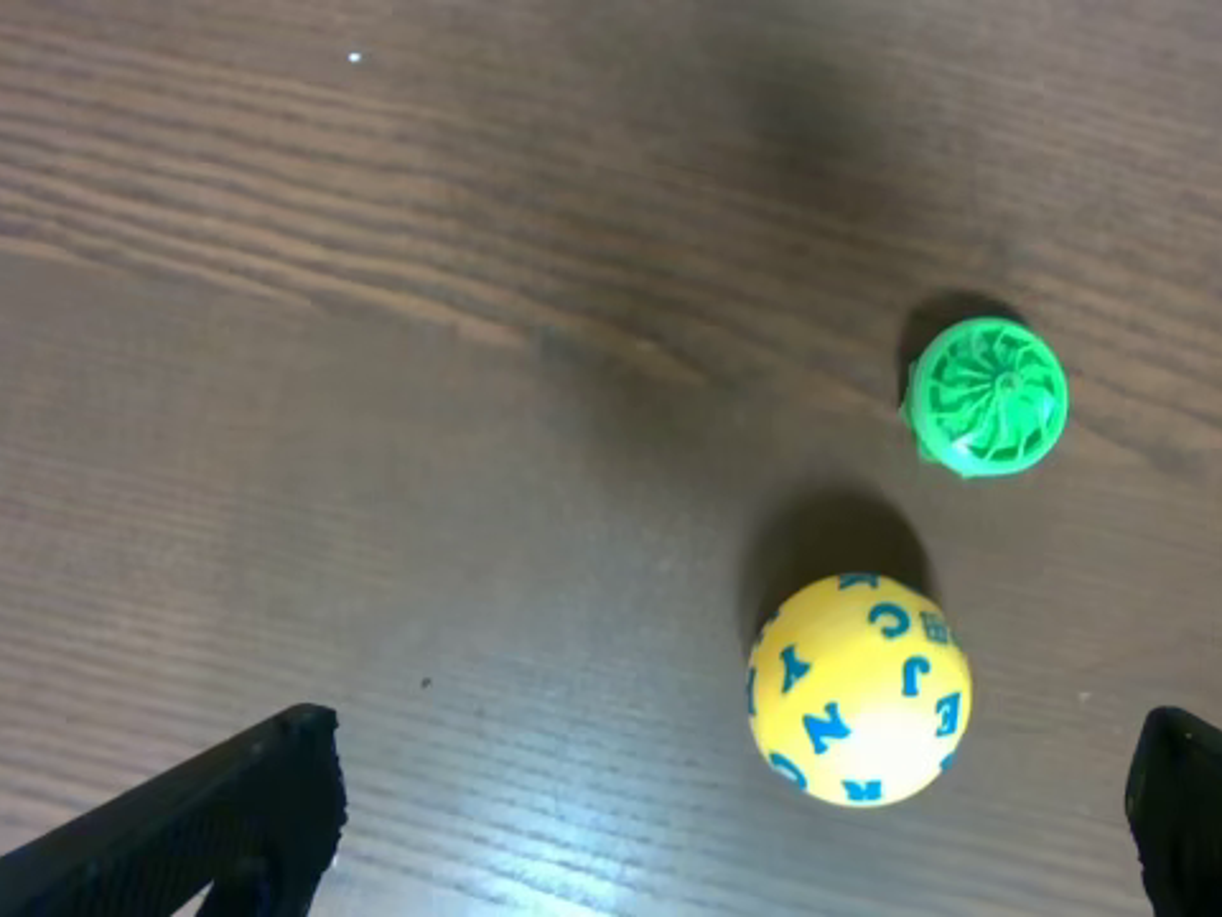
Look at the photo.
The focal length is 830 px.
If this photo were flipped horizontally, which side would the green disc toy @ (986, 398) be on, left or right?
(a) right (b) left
(b)
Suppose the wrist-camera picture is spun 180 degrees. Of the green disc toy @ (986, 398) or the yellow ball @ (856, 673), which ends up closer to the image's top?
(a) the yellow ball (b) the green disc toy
(a)
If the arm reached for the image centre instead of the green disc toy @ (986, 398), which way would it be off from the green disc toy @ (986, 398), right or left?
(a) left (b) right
(a)
